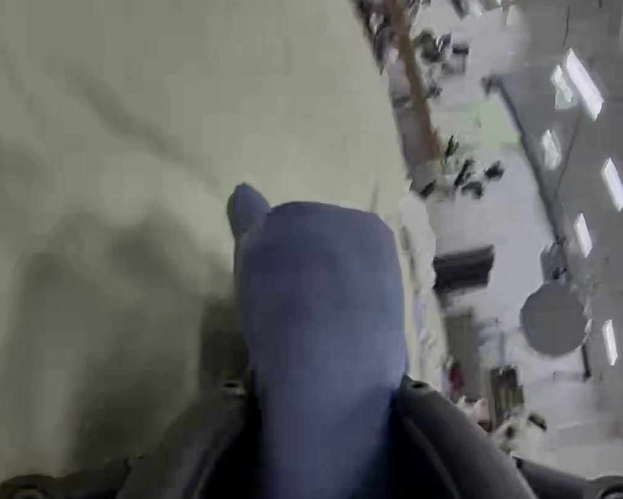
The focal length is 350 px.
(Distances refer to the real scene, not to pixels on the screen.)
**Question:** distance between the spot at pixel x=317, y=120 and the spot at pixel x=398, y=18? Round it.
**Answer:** 146 centimeters

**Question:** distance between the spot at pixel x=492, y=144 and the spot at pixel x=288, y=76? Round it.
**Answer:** 538 centimeters

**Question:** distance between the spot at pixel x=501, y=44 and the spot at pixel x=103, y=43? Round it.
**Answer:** 766 centimeters

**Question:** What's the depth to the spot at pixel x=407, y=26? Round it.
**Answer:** 144 centimeters

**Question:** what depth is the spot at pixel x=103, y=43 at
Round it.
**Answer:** 12 centimeters

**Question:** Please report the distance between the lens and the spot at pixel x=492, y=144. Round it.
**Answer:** 470 centimeters

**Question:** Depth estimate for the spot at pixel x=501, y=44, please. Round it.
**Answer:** 545 centimeters

